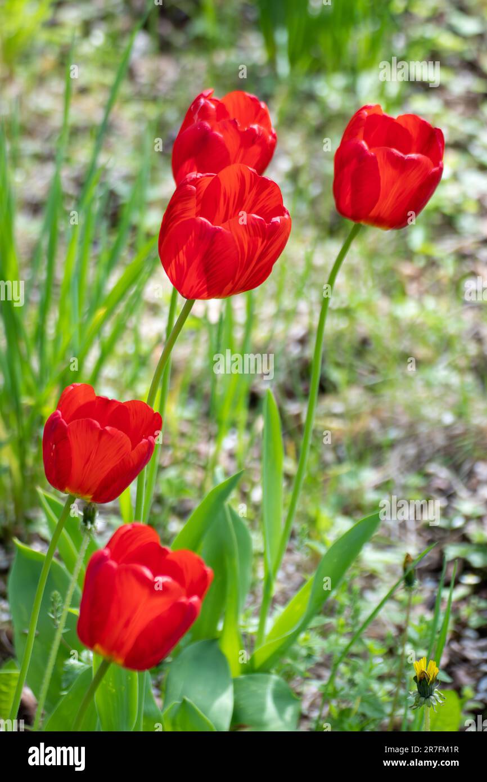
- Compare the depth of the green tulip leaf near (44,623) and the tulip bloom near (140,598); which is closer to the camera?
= tulip bloom
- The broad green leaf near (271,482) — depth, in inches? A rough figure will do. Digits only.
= 30
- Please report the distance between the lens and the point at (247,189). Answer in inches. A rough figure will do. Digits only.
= 24
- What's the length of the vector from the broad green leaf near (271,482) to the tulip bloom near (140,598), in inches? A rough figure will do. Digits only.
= 9
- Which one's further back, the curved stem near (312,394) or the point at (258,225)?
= curved stem near (312,394)
